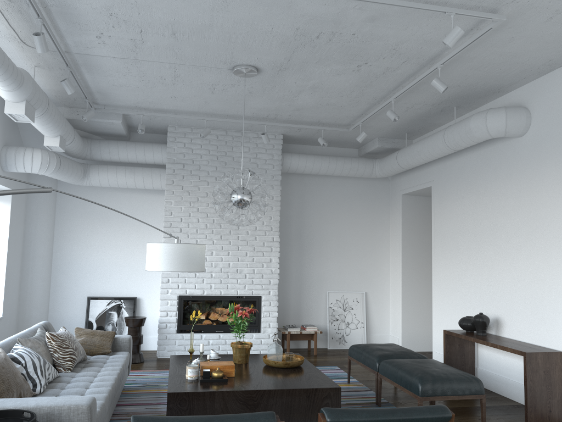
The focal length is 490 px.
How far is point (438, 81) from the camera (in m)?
4.340
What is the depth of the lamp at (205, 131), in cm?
629.9
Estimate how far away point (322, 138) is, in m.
6.569
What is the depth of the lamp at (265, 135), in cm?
645.8
